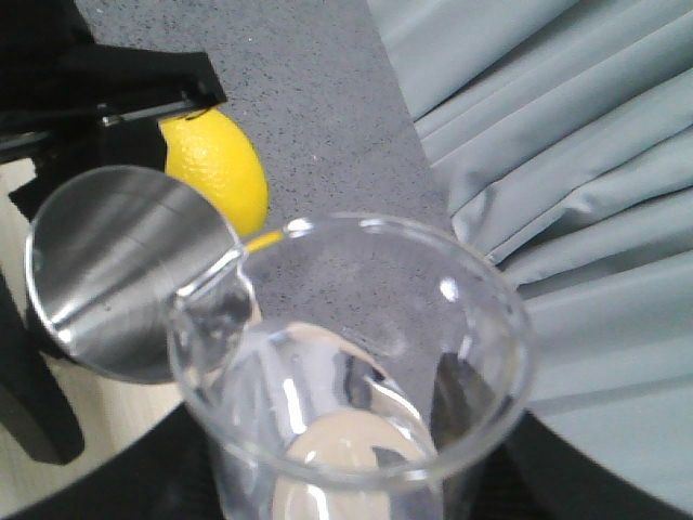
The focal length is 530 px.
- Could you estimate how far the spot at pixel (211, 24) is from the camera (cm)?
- Approximately 41.5 cm
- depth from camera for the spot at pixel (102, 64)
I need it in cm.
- Approximately 13.6 cm
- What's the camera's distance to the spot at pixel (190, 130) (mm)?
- Approximately 258 mm
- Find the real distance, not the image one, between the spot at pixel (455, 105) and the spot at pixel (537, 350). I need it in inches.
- Approximately 11.0 in
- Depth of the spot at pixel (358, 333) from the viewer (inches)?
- Approximately 4.2 in
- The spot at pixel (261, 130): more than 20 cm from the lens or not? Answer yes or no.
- Yes
